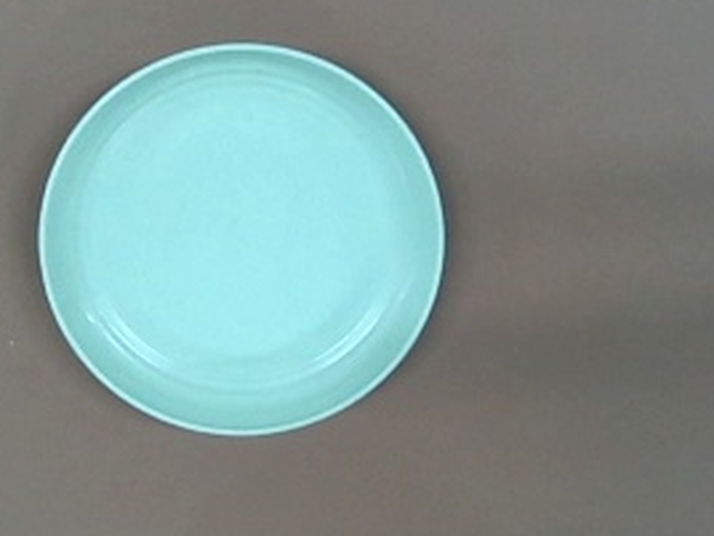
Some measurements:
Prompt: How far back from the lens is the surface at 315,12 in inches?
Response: Looks like 19.7 inches.

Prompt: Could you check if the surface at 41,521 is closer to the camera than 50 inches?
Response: yes

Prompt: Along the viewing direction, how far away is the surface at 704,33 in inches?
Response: Looks like 20.7 inches.

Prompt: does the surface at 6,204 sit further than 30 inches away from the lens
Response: no

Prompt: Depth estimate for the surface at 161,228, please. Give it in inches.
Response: About 20.3 inches from the camera.

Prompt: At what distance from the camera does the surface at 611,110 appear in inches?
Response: Maybe 20.9 inches.

